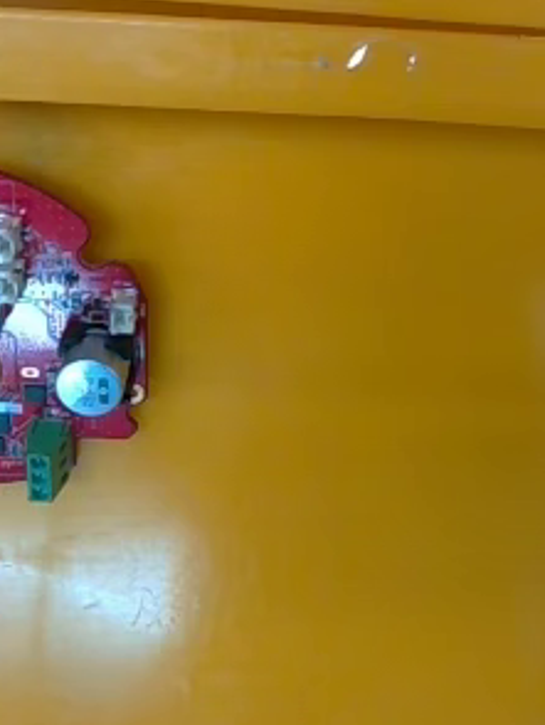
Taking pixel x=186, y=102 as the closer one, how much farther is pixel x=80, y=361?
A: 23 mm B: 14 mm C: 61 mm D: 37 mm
C

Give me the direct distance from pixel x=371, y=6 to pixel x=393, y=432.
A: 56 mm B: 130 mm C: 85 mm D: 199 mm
B

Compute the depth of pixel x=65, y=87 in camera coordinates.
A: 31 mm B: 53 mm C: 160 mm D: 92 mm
C

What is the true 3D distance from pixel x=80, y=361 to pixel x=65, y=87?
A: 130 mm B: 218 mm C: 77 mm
C

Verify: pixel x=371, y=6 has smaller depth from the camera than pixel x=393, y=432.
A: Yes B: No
A

